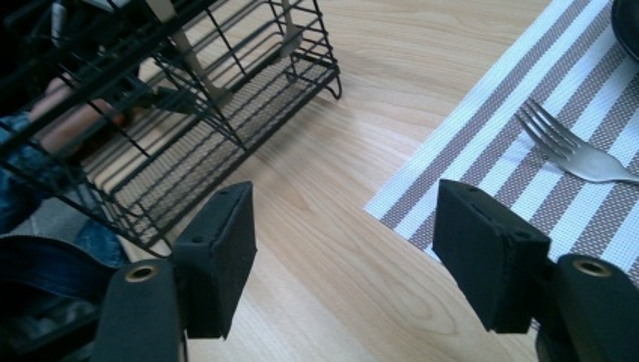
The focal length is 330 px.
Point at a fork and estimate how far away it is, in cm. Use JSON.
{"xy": [573, 148], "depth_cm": 19.3}
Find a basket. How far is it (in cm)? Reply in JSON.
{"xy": [187, 97], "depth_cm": 33.6}
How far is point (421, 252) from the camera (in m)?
0.190
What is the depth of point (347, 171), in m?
0.241
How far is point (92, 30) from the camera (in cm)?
30.0
